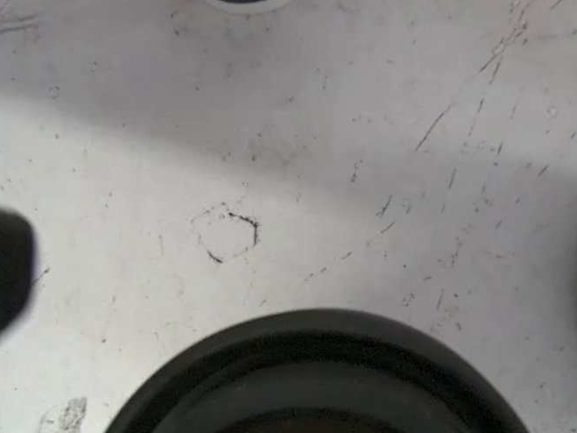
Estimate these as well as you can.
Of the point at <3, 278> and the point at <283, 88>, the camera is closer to the point at <3, 278>.
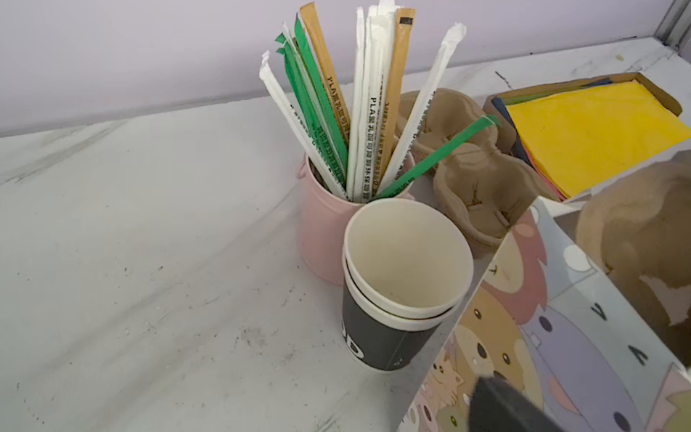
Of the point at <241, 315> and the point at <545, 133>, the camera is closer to the point at <241, 315>.
